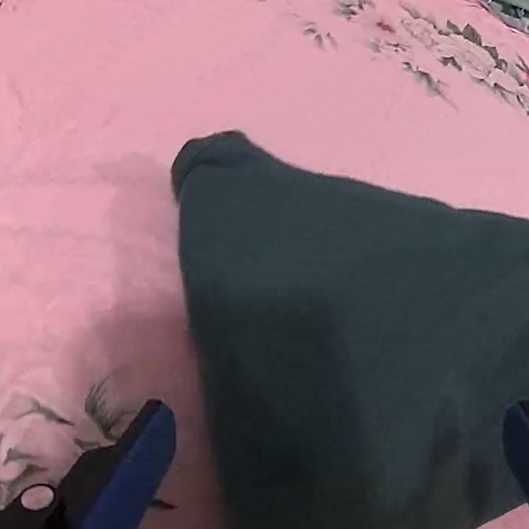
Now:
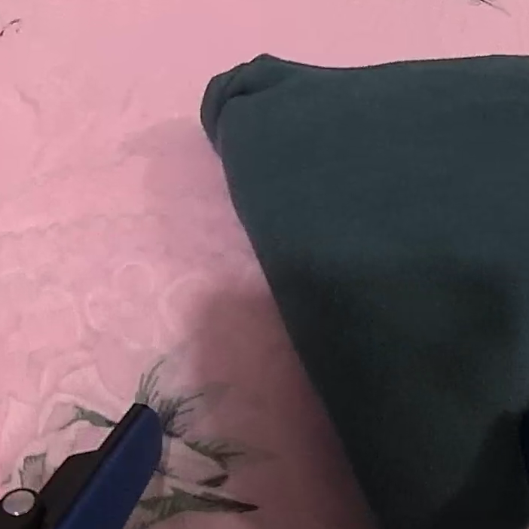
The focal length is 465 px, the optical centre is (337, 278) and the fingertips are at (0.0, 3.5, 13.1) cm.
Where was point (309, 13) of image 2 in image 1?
[280, 75]
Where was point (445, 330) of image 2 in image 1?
[341, 411]
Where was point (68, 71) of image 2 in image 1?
[57, 70]
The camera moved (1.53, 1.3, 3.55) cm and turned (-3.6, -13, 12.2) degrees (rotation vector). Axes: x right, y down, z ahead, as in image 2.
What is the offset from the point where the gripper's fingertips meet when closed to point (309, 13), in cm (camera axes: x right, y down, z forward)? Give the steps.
Match in image 1: (280, 75)
Lens distortion: too large to triangulate
Estimated depth ≈ 26.5 cm
Right of the camera ≈ -1.8 cm
Down from the camera ≈ -17.1 cm
From the fingertips = (right, down, depth) - fingertips = (-1.8, -17.1, 26.5) - (0.0, 3.5, 13.1) = (-1.8, -20.6, 13.4) cm
Between the fingers? no
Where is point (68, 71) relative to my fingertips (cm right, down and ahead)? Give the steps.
Match in image 1: (57, 70)
Lens distortion: too large to triangulate
Estimated depth ≈ 22.0 cm
Right of the camera ≈ -15.8 cm
Down from the camera ≈ -12.2 cm
From the fingertips = (right, down, depth) - fingertips = (-15.8, -12.2, 22.0) - (0.0, 3.5, 13.1) = (-15.8, -15.7, 8.9) cm
Between the fingers? no
